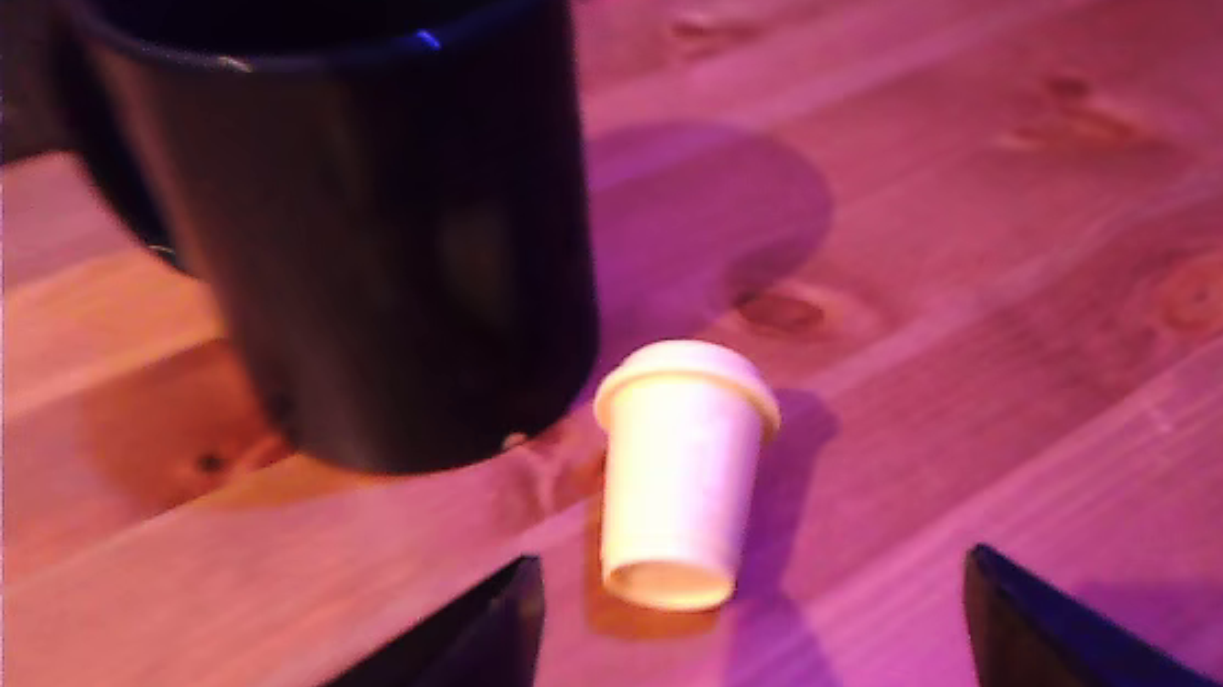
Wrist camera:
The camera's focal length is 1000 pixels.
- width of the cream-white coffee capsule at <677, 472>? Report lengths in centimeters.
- Roughly 3 cm
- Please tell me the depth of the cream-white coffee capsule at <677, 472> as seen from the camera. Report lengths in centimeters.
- Roughly 18 cm
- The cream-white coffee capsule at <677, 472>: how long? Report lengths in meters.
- Roughly 0.05 m
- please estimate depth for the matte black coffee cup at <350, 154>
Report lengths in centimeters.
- Roughly 16 cm
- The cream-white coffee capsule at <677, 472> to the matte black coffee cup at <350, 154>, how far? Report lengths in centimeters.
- Roughly 8 cm
